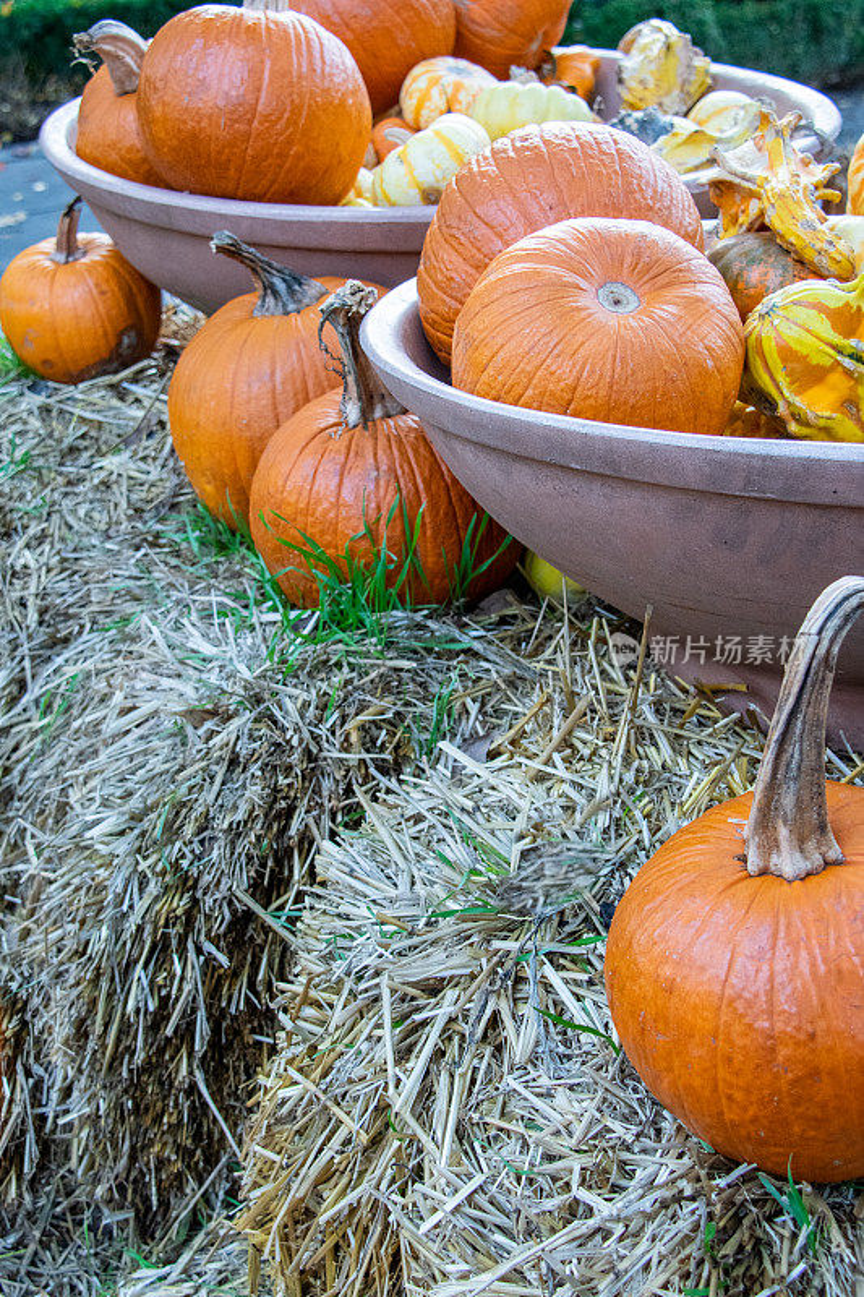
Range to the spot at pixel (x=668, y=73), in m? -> 1.729 m
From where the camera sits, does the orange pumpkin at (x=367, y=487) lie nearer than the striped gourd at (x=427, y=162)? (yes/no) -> yes
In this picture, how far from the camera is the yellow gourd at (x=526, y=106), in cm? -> 159.1 cm
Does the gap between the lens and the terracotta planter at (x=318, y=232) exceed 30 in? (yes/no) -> yes
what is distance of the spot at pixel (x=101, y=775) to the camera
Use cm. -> 129.8 cm
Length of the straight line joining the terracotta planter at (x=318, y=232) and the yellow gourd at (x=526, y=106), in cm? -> 26.5 cm
